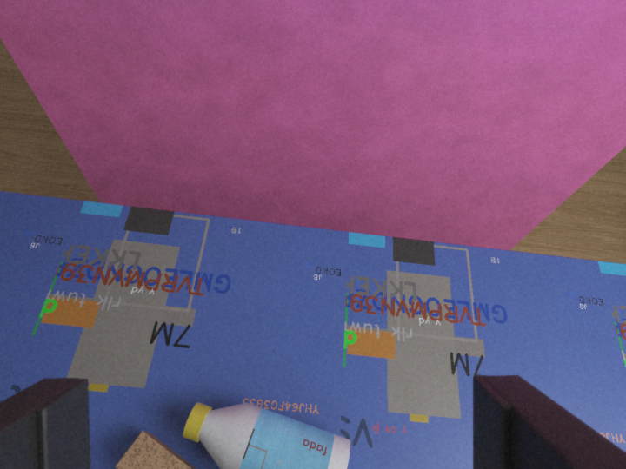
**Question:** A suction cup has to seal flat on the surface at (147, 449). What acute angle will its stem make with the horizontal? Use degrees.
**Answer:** 90 degrees

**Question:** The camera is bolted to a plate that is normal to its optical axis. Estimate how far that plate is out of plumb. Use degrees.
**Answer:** 61 degrees

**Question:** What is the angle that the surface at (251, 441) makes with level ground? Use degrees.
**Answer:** 2 degrees

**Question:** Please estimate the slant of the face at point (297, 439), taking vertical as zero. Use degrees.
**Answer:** 64 degrees

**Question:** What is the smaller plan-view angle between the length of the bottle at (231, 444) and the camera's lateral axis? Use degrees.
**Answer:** 18 degrees

